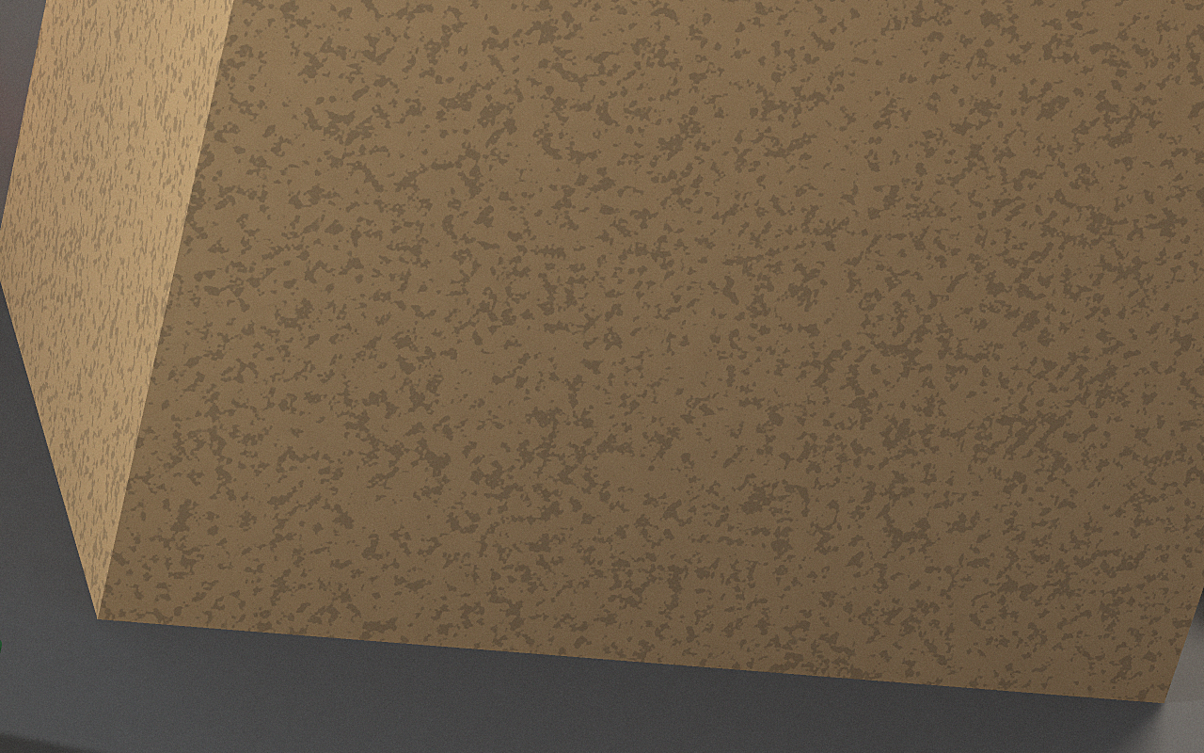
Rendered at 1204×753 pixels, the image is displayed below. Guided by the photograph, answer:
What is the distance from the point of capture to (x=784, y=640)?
47.40 inches

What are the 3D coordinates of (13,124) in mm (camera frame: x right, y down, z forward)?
(-182, -78, 1405)

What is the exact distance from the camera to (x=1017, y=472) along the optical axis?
1.20 m

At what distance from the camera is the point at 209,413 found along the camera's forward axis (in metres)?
1.13

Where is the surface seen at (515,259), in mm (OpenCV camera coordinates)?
(-21, -29, 1128)

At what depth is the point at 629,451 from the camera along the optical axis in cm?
116.3

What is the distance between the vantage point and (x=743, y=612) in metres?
1.20

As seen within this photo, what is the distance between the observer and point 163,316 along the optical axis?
1112 mm

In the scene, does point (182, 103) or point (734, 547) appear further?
point (734, 547)

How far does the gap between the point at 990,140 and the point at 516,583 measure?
0.17 meters

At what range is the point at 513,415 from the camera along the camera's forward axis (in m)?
1.15

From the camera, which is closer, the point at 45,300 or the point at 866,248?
the point at 866,248

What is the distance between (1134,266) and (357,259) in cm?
20.6

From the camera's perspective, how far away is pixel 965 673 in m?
1.22

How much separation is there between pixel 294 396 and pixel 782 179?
0.13 m

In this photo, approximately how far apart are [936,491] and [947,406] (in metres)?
0.03

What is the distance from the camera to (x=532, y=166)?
3.663ft

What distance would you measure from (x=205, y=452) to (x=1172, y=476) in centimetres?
26.3

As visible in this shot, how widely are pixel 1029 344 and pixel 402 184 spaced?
178 mm

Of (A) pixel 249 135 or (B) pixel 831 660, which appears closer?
(A) pixel 249 135

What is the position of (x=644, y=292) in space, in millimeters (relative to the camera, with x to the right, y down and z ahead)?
(11, -21, 1142)
